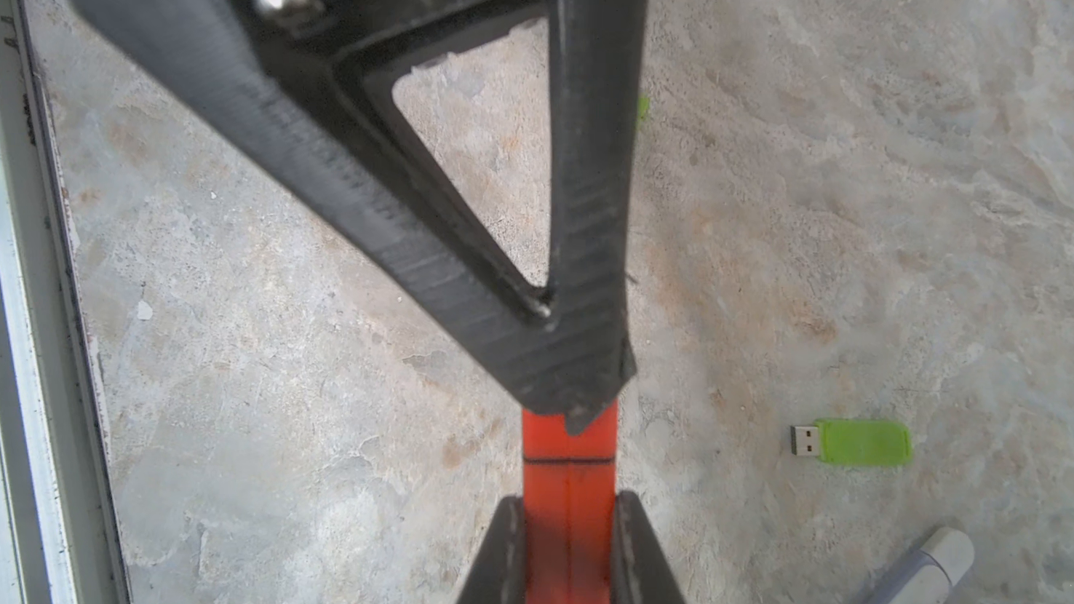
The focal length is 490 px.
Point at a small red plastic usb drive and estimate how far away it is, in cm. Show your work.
Pixel: (568, 465)
Opposite edges: (526, 520), (612, 519)
Size in the image = sqrt((612 - 526)**2 + (520 - 519)**2) = 86 px
Actual size ~ 1.5 cm
Distance = focal length * actual size / size in the image = 490 * 1.5 / 86 = 8.5 cm
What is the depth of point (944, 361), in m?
0.24
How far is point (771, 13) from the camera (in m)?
0.28
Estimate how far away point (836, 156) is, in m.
0.26
